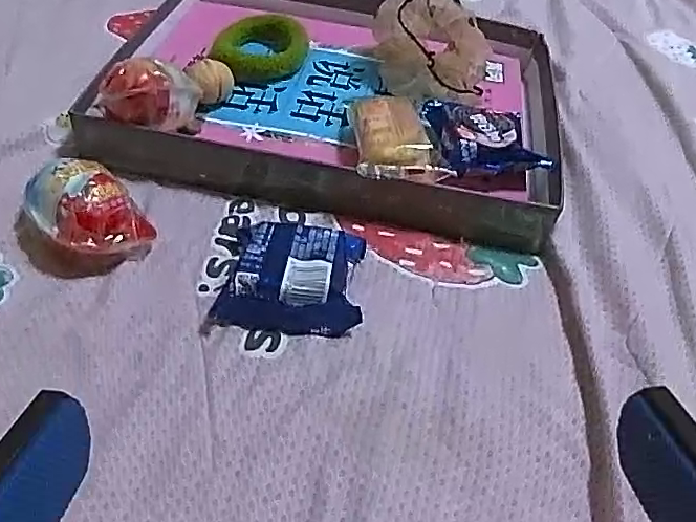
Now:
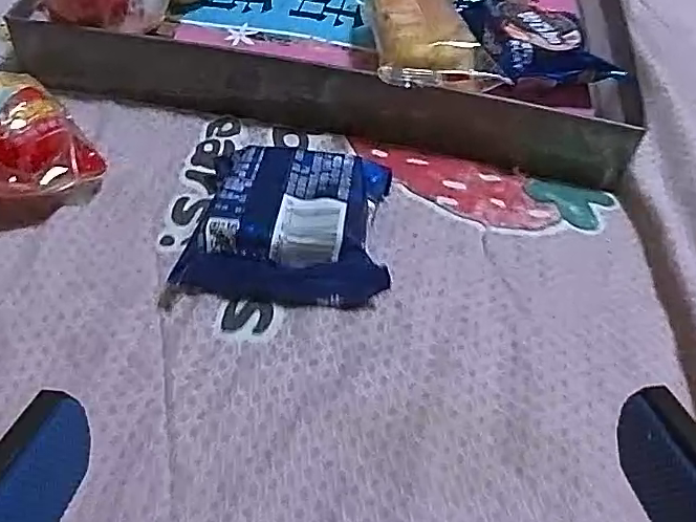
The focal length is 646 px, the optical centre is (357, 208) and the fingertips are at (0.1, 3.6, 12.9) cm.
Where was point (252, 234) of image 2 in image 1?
[267, 283]
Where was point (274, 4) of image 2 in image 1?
[278, 106]
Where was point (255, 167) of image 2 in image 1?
[267, 237]
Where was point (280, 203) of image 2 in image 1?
[286, 263]
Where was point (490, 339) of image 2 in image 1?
[432, 358]
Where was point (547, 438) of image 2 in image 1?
[470, 425]
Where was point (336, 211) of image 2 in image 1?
[325, 268]
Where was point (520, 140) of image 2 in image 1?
[465, 218]
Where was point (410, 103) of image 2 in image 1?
[382, 190]
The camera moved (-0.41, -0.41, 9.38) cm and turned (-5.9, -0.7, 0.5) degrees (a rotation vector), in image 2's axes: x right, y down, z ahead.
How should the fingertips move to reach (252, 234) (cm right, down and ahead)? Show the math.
Match in image 1: (267, 283)
Lens distortion: small
With the camera's turn undone = (267, 283) rotated by (5.9, 0.7, -0.5) degrees = (276, 217)
Parallax in x = 276 - 252 = 24 px
Pixels from centre = 276 - 357 = -81 px
Depth = (focal length * move right - pixels from centre * move ahead) / parallax = (646 * (-0.41) - (-81) * 9.38) / 24 = (-264.86 - (-759.78)) / 24 = 494.92 / 24 = 20.6 cm
Right of the camera = (x - centre x) * depth / focal length = (252 - 357) * 20.6 / 646 = -3.3 cm
Down from the camera = (y - centre y) * depth / focal length = (234 - 208) * 20.6 / 646 = 0.8 cm
Offset = (right, down, depth) - fingertips = (-3.3, 0.8, 20.6) - (0.1, 3.6, 12.9) = (-3.4, -2.8, 7.7) cm
Is that point where the fingertips would close? no
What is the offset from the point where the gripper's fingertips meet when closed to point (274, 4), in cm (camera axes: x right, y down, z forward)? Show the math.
Match in image 1: (278, 106)
Lens distortion: too large to triangulate
Depth ≈ 33.6 cm
Right of the camera ≈ -4.5 cm
Down from the camera ≈ -11.1 cm
Offset = (right, down, depth) - fingertips = (-4.5, -11.1, 33.6) - (0.1, 3.6, 12.9) = (-4.6, -14.7, 20.7) cm
Is that point where the fingertips would close? no
